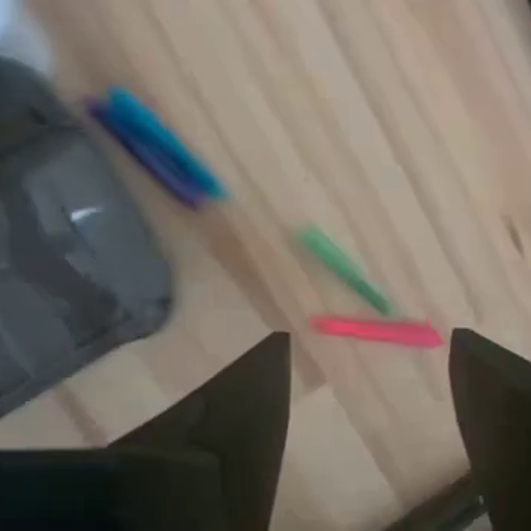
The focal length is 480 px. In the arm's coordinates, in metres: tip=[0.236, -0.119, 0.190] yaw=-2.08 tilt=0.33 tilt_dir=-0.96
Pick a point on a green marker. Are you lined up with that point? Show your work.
Green marker: at (310, 236)
Where the gripper would land: (297, 275)
Error right in the image ≈ 0.009 m
Error up in the image ≈ 0.025 m
Image right, in the arm's axes = (cos(yaw), sin(yaw)) = (cos(-2.08), sin(-2.08)) = (-0.487, -0.873)
Image up, in the arm's axes = (-sin(yaw), cos(yaw)) = (0.873, -0.487)
Move = error right * image right + error up * image up = 0.009 * (-0.487, -0.873) + 0.025 * (0.873, -0.487) = (0.017, -0.020) m
Target = tip + move = (0.236, -0.119) + (0.017, -0.020) = (0.253, -0.139) m
Length of the move = sqrt(0.017^2 + (-0.020)^2) = 0.026 m
Lined up (within 0.02 m)? 0.026 >= 0.02, so no
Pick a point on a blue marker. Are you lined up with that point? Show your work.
Blue marker: at (127, 109)
Where the gripper would land: (297, 275)
Error right in the image ≈ -0.101 m
Error up in the image ≈ 0.099 m
Image right, in the arm's axes = (cos(yaw), sin(yaw)) = (cos(-2.08), sin(-2.08)) = (-0.487, -0.873)
Image up, in the arm's axes = (-sin(yaw), cos(yaw)) = (0.873, -0.487)
Move = error right * image right + error up * image up = -0.101 * (-0.487, -0.873) + 0.099 * (0.873, -0.487) = (0.136, 0.040) m
Target = tip + move = (0.236, -0.119) + (0.136, 0.040) = (0.372, -0.079) m
Length of the move = sqrt(0.136^2 + 0.040^2) = 0.142 m
Lined up (within 0.02 m)? 0.142 >= 0.02, so no
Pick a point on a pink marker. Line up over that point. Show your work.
Pink marker: at (401, 332)
Where the gripper would land: (297, 275)
Error right in the image ≈ 0.073 m
Error up in the image ≈ -0.041 m
Image right, in the arm's axes = (cos(yaw), sin(yaw)) = (cos(-2.08), sin(-2.08)) = (-0.487, -0.873)
Image up, in the arm's axes = (-sin(yaw), cos(yaw)) = (0.873, -0.487)
Move = error right * image right + error up * image up = 0.073 * (-0.487, -0.873) + (-0.041) * (0.873, -0.487) = (-0.071, -0.044) m
Target = tip + move = (0.236, -0.119) + (-0.071, -0.044) = (0.165, -0.163) m
Length of the move = sqrt((-0.071)^2 + (-0.044)^2) = 0.084 m
Lined up to begin with (within 0.02 m)? 0.084 >= 0.02, so no
